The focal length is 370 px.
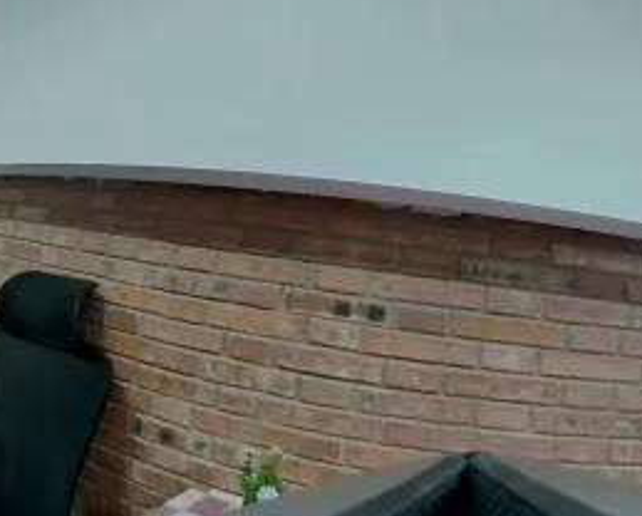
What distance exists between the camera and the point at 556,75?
606mm

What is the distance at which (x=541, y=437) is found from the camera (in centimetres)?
60.2

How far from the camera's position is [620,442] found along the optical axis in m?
0.540

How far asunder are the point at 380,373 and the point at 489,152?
482mm

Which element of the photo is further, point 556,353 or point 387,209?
point 387,209

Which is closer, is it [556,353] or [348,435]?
[556,353]

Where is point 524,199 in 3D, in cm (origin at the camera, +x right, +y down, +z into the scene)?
(34.4, -10.8, 58.0)

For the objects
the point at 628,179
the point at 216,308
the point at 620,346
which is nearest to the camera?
the point at 628,179

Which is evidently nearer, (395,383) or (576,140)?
(576,140)

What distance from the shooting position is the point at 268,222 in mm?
883

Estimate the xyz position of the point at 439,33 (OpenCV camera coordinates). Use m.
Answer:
(0.218, -0.478, 0.702)

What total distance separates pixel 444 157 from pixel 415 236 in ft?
0.626

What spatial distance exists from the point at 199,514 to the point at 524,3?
1263 millimetres

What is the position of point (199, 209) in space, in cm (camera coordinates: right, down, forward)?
(-29.5, -11.5, 95.1)

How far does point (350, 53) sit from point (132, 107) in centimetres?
54.1

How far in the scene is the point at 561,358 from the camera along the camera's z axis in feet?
2.036

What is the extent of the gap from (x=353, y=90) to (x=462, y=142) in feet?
0.806

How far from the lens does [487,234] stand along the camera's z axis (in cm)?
72.0

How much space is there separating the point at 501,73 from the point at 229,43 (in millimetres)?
621

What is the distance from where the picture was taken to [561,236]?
2.186 feet

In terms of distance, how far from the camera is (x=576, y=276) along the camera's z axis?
641 mm

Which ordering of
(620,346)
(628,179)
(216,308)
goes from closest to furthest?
(628,179) < (620,346) < (216,308)

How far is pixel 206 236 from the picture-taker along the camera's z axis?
92.9 cm
